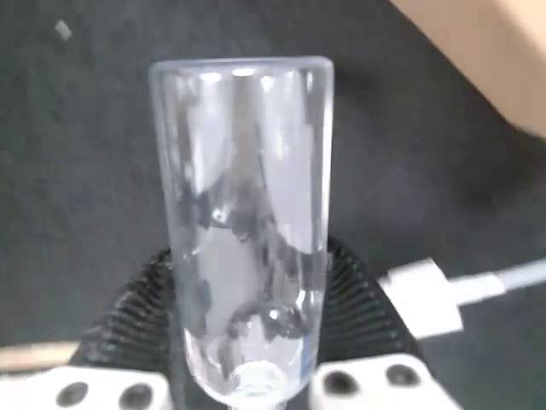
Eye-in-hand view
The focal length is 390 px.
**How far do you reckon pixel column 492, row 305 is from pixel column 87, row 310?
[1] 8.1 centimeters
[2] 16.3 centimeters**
[2]

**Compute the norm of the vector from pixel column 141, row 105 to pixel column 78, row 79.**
2.0 centimeters

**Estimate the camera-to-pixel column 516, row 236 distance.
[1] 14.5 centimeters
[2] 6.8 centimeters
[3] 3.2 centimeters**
[1]

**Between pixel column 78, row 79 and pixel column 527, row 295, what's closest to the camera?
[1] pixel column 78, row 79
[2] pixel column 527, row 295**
[1]

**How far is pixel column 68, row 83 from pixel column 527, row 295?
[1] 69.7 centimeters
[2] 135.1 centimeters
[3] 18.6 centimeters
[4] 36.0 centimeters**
[3]

